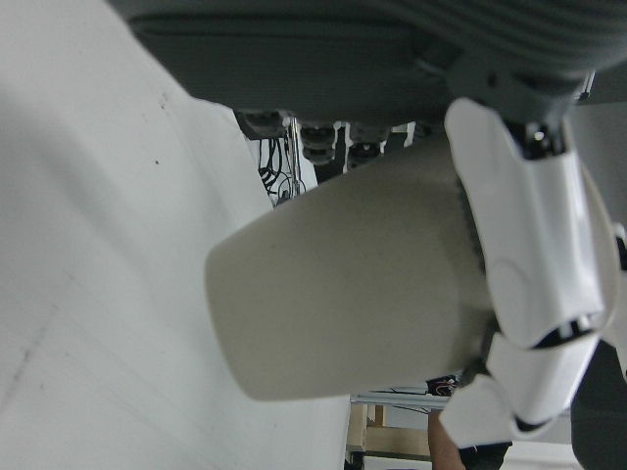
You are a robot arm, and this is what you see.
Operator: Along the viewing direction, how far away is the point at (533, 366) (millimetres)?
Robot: 87 millimetres.
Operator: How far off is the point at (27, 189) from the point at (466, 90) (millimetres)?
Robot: 316 millimetres.
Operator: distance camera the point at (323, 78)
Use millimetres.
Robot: 86 millimetres.
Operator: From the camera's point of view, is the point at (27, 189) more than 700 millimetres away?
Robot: No.
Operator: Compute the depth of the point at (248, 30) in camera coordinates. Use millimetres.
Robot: 78 millimetres.
